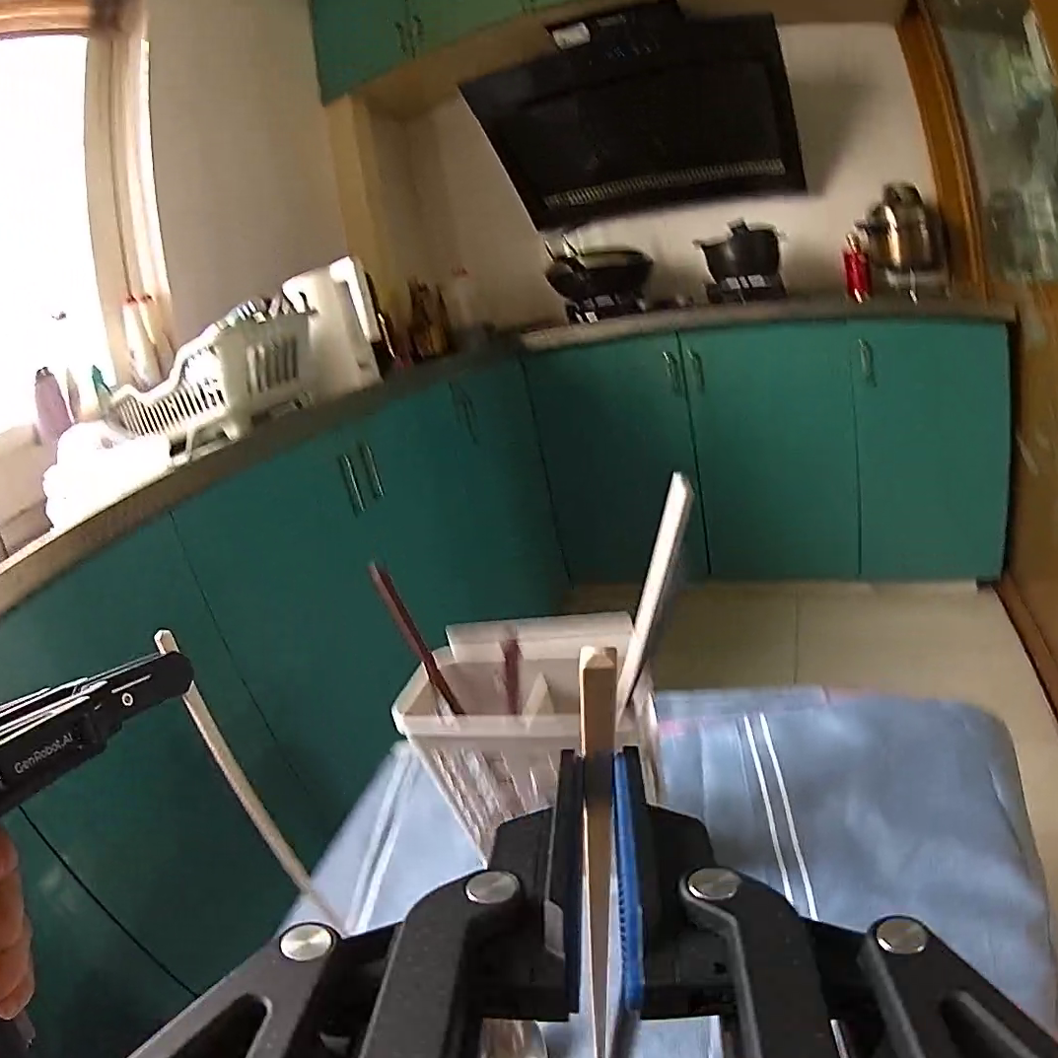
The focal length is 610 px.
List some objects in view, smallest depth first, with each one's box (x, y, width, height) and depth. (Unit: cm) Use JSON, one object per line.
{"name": "white dish rack", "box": [391, 612, 269, 248], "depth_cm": 33.8}
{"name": "white dish rack", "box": [103, 313, 211, 138], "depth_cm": 76.2}
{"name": "stainless steel pot", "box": [858, 183, 86, 89], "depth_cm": 132.6}
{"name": "black cooking pot", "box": [695, 220, 86, 62], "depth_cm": 139.5}
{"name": "black cooking pot", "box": [545, 248, 108, 54], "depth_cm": 148.7}
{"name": "red can", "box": [842, 233, 29, 70], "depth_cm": 149.6}

